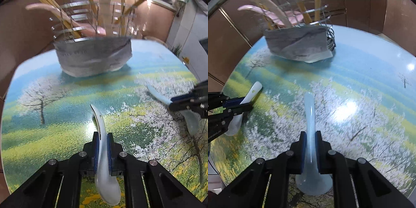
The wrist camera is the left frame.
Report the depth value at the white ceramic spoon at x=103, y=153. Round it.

The camera is 10 centimetres from the white ceramic spoon at x=103, y=153.

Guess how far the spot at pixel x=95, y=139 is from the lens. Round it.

Estimated at 10 centimetres.

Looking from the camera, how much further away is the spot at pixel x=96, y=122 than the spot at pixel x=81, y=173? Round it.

The gap is 7 centimetres.

